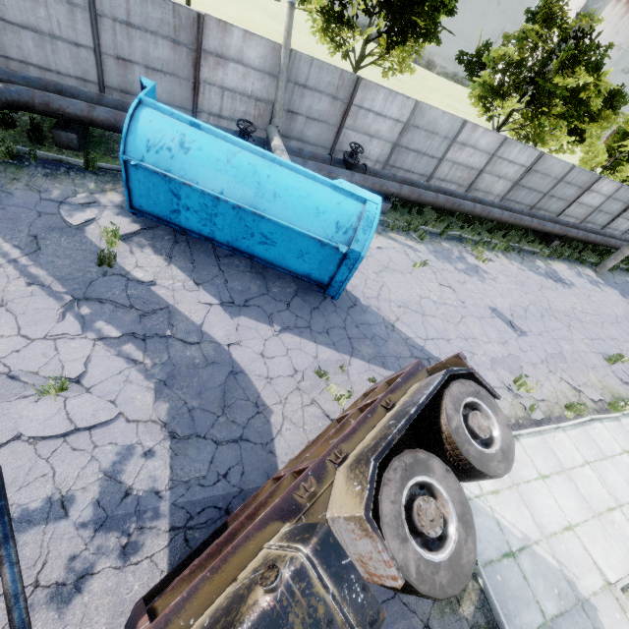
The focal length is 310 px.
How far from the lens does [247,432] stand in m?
5.77

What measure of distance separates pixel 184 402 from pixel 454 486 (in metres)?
4.53

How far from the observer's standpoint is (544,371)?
10.4m

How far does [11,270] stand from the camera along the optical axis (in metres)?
6.20

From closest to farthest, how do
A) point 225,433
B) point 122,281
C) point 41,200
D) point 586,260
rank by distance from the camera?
point 225,433, point 122,281, point 41,200, point 586,260

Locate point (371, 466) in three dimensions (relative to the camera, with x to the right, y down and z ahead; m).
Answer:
(0.56, 1.49, 3.09)

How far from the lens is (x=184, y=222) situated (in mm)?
7555

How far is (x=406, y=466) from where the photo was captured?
3.33 meters

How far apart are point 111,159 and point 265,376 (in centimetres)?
846

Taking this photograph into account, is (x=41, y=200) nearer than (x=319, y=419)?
No

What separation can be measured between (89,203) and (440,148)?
14999 millimetres

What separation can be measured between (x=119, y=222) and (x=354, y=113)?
34.0 ft

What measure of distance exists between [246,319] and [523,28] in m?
20.0

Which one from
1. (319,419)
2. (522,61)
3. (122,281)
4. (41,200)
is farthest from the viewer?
(522,61)

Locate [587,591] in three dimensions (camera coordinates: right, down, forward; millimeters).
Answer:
(5278, 5354, 6086)

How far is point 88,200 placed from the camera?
26.4ft

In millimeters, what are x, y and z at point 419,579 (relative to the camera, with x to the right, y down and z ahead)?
(930, 2352, 2793)

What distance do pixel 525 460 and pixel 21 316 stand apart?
1117 centimetres

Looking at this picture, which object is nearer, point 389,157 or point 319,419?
point 319,419

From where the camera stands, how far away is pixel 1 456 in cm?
440

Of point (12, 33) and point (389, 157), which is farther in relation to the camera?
point (389, 157)

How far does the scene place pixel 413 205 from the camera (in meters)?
14.8

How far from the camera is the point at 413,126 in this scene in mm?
14211
